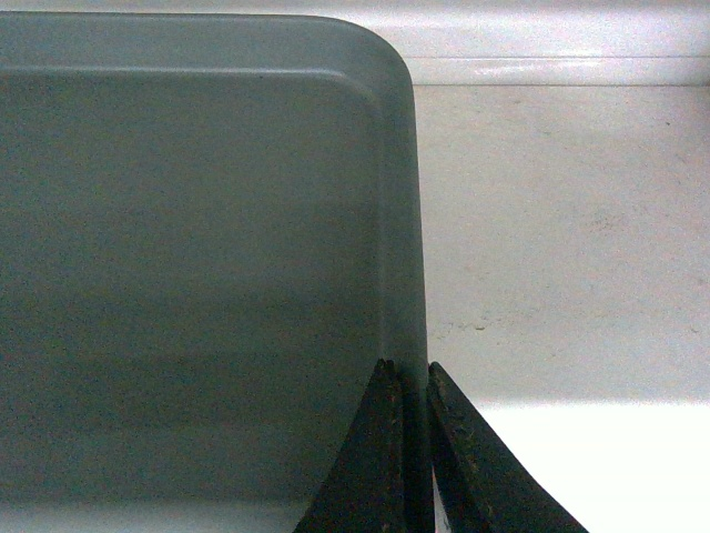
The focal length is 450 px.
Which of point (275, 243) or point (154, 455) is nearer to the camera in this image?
point (154, 455)

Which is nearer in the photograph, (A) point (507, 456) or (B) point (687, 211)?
(A) point (507, 456)

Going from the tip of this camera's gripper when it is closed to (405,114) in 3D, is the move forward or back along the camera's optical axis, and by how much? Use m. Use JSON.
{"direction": "forward", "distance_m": 0.026}

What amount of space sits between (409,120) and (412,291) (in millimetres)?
54

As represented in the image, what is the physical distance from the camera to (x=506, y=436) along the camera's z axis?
178mm

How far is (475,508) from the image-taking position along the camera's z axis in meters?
0.062

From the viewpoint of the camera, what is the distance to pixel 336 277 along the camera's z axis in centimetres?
11.8

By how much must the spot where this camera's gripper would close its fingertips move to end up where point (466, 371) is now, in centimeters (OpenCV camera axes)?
(3.6, 2.0, 9.2)

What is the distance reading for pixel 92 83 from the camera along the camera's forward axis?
156mm

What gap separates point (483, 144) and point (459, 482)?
0.243 metres

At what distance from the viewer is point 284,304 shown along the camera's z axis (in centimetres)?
11.4

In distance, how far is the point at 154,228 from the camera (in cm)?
12.5

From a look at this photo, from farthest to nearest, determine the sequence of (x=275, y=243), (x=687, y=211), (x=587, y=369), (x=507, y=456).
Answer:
(x=687, y=211), (x=587, y=369), (x=275, y=243), (x=507, y=456)

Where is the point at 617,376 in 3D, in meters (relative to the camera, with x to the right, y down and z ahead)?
(0.111, 0.046, 0.191)

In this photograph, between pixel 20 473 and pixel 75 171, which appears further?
pixel 75 171

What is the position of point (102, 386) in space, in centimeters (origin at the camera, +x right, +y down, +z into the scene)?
(-6.1, 2.7, 10.3)

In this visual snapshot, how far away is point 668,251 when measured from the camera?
0.749 feet

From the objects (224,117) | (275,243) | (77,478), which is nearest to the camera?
(77,478)

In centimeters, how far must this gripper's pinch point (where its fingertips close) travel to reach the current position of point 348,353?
1.4

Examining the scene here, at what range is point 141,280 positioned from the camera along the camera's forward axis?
4.60 inches

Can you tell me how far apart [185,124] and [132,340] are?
7.6 cm

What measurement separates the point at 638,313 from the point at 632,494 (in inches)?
3.24

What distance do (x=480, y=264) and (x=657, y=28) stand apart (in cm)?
19.6

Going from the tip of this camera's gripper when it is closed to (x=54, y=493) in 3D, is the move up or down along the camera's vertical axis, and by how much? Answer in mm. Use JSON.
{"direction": "down", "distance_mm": 24}

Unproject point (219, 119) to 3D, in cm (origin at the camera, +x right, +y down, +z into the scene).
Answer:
(-4.8, -5.1, 14.8)

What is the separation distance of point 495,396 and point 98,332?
0.489ft

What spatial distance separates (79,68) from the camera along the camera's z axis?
0.159 m
